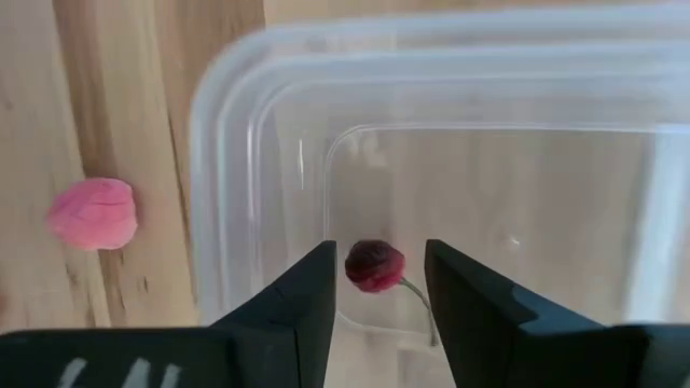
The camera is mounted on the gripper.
Query: Tell me if the tool tip is pointed at the thin stem with no more than 4 cm of miss. Answer yes or no.
Result: yes
